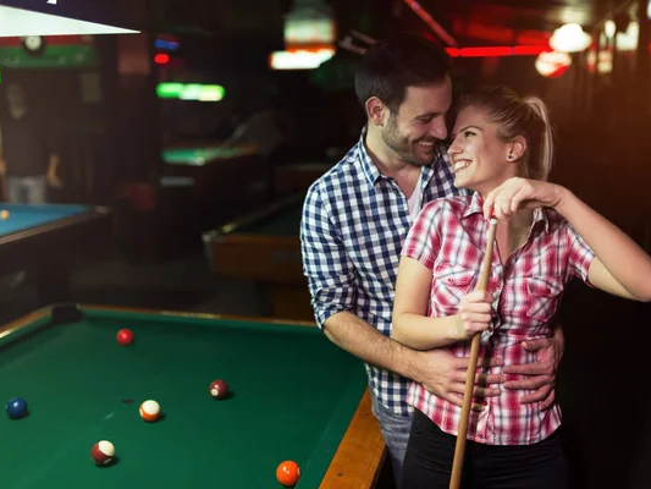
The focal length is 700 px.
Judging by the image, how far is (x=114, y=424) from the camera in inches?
71.2

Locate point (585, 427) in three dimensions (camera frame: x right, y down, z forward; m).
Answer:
(1.22, 0.85, 3.28)

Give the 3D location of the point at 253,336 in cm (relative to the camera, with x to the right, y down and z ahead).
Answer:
(-26, 33, 251)

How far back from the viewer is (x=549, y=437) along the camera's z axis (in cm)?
144

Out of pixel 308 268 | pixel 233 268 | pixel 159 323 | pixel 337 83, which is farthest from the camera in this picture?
pixel 337 83

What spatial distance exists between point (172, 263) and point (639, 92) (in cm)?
422

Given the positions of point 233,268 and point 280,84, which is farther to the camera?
point 280,84

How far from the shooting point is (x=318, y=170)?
6.85m

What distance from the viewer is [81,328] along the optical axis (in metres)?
2.61

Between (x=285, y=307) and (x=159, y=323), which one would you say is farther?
(x=285, y=307)

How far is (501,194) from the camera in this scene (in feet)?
4.18

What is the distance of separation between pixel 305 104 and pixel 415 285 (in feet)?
27.5

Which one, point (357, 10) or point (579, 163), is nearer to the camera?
point (579, 163)

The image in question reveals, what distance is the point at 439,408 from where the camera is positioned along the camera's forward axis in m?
1.46

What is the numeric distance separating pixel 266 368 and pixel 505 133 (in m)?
1.16

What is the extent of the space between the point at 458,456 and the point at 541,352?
0.29 metres

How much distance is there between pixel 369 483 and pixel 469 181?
660mm

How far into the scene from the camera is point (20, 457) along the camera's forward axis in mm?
1633

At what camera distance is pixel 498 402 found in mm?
1403

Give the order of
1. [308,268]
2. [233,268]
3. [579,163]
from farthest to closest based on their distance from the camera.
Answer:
[579,163] > [233,268] > [308,268]

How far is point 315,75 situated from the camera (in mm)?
8507

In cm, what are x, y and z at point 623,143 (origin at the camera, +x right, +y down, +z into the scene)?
(237, -80, 558)

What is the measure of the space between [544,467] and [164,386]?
1129 mm
